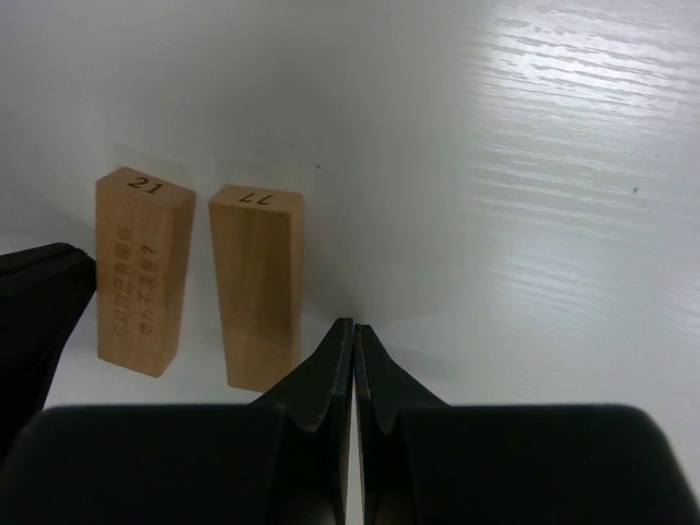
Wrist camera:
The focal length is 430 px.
Query: Is pixel (23, 349) at a shallower depth than pixel (275, 373)? Write 1 for yes and 0 for no.
Result: 1
Query: distance camera pixel (646, 225)
(Unit: mm) Number only.
Result: 123
Query: How far is pixel (206, 114) from where the picture was taken? (Unit: mm) Number only.
Result: 123
Query: Which sits closer to the camera, pixel (70, 314) or pixel (518, 131), in this frame?
Result: pixel (518, 131)
Query: Judge whether pixel (579, 383) lies more than 400 mm away from the camera. Write 1 for yes and 0 for no.
Result: 0
Query: How far is it from pixel (206, 114) over to pixel (275, 373)? (Unit: mm) Number only.
Result: 88
